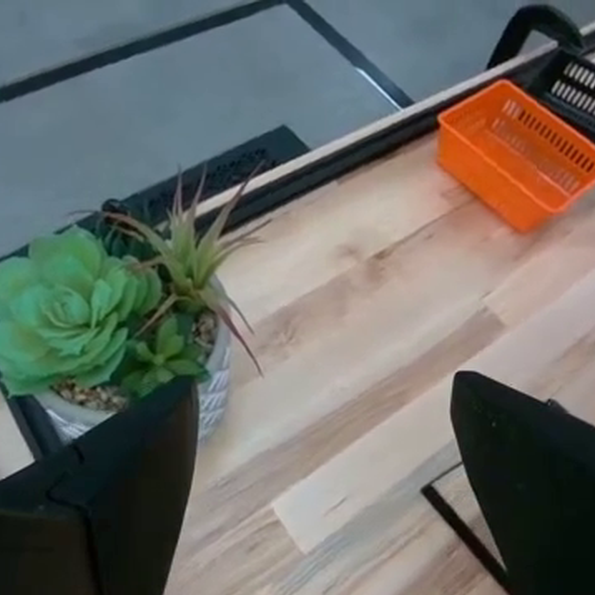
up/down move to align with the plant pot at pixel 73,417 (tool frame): Down by 11.0 centimetres.
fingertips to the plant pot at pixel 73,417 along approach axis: 16.8 centimetres.
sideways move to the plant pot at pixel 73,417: Left by 12.6 centimetres.
